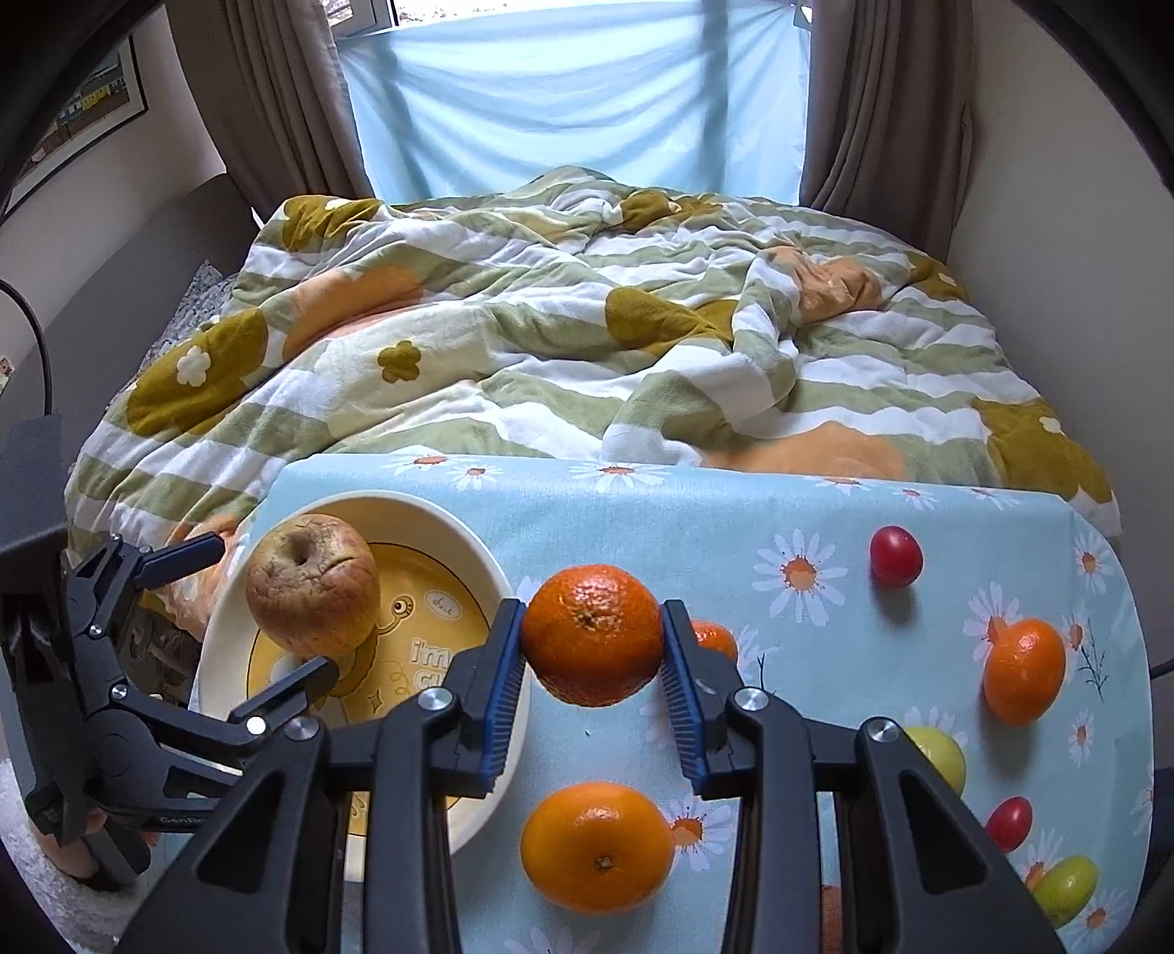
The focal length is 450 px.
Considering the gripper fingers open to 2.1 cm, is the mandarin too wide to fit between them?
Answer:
Yes.
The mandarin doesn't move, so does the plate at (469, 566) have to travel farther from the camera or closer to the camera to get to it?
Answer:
Closer.
